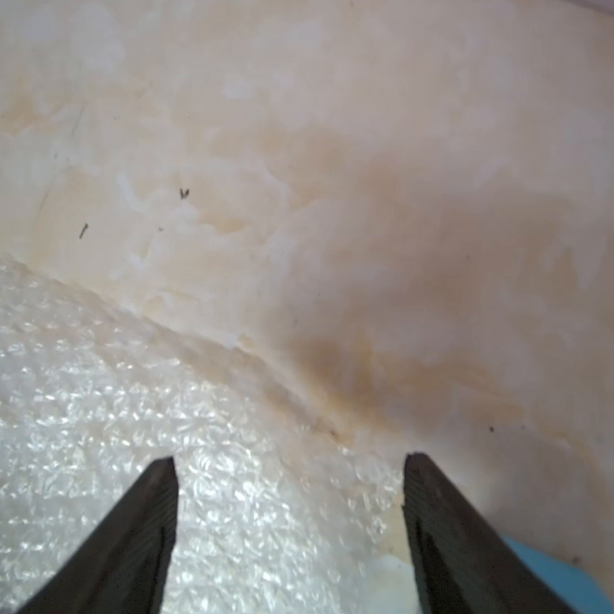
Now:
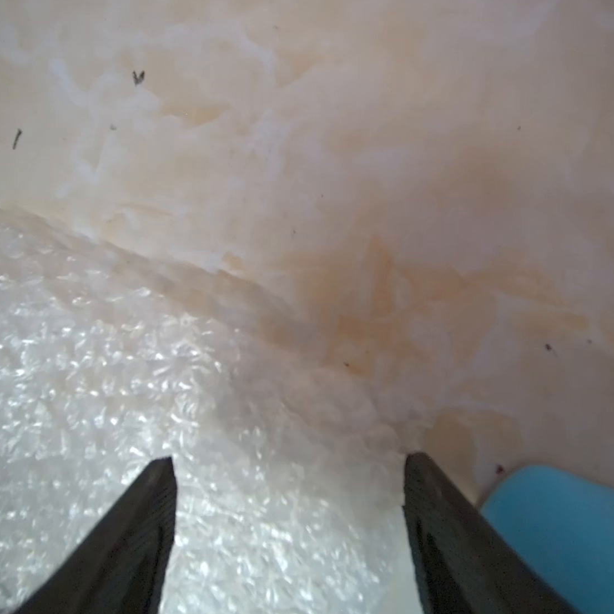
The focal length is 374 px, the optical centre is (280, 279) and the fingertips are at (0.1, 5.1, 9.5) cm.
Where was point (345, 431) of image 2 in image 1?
[329, 489]
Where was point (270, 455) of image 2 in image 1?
[266, 505]
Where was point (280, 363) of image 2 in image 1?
[279, 428]
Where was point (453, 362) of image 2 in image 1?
[417, 436]
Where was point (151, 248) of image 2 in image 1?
[181, 325]
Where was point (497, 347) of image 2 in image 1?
[452, 426]
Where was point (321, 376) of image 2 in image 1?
[311, 441]
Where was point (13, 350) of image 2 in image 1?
[61, 401]
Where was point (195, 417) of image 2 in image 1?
[207, 469]
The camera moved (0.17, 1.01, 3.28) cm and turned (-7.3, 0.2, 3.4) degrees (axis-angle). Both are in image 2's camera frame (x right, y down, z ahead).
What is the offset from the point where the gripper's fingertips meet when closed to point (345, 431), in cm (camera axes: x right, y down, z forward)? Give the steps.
Match in image 1: (329, 489)
Lens distortion: small
Without the rotation = (329, 489) rotated by (7.3, -0.2, -3.4) degrees = (335, 427)
Shift in x = 335 - 345 = -10 px
Pixels from centre = 335 - 280 = 55 px
Depth = (focal length * move right - pixels from centre * move ahead) / shift = (374 * 0.17 - 55 * 3.28) / (-10) = (63.58 - 180.4) / (-10) = -116.82 / (-10) = 11.7 cm
Right of the camera ≈ 2.0 cm
Down from the camera ≈ 4.4 cm
From the fingertips = (right, down, depth) - fingertips = (2.0, 4.4, 11.7) - (0.1, 5.1, 9.5) = (1.9, -0.7, 2.2) cm
Between the fingers? no
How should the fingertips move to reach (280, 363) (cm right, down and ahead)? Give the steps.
Match in image 1: (279, 428)
Lens distortion: small, but non-square pixels can throw off triangulation
Estimated depth ≈ 11.5 cm
Right of the camera ≈ 0.0 cm
Down from the camera ≈ 2.4 cm
From the fingertips = (right, down, depth) - fingertips = (0.0, 2.4, 11.5) - (0.1, 5.1, 9.5) = (-0.1, -2.7, 2.0) cm
Between the fingers? no
